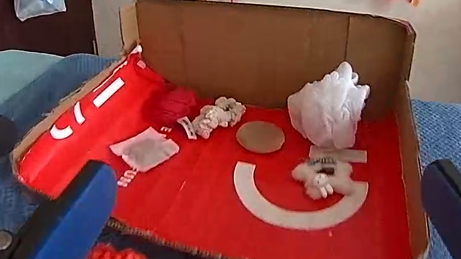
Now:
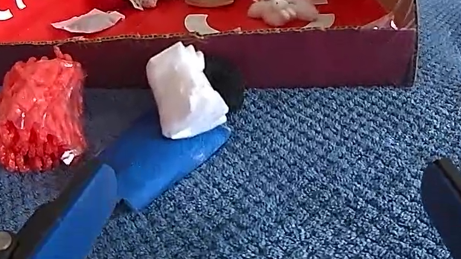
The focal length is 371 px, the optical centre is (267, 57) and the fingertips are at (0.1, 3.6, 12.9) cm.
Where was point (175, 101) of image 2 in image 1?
out of view
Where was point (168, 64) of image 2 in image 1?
out of view
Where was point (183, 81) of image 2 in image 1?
out of view
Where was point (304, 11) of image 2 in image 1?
[342, 183]
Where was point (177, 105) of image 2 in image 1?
out of view
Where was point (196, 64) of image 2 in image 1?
out of view
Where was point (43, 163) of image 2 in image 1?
out of view
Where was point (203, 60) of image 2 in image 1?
out of view
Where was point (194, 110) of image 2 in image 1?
out of view
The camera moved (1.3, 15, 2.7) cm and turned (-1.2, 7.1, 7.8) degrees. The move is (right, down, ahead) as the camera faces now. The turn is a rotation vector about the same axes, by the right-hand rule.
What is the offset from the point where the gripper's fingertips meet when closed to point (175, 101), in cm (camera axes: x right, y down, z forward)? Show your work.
Match in image 1: out of view, so can't triangulate
Depth by eye: about 17.1 cm
Right of the camera: about -4.4 cm
Down from the camera: about 2.1 cm
Offset = (right, down, depth) - fingertips = (-4.4, 2.1, 17.1) - (0.1, 3.6, 12.9) = (-4.5, -1.5, 4.2) cm
Is that point where the fingertips would close? no
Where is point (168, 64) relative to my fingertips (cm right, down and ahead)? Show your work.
Match in image 1: out of view, so can't triangulate
Depth by eye: about 18.6 cm
Right of the camera = (x - centre x) * depth / focal length = (168 - 267) * 18.6 / 371 = -5.0 cm
Down from the camera = (y - centre y) * depth / focal length = (64 - 57) * 18.6 / 371 = 0.4 cm
Offset = (right, down, depth) - fingertips = (-5.0, 0.4, 18.6) - (0.1, 3.6, 12.9) = (-5.1, -3.2, 5.7) cm
Is that point where the fingertips would close? no
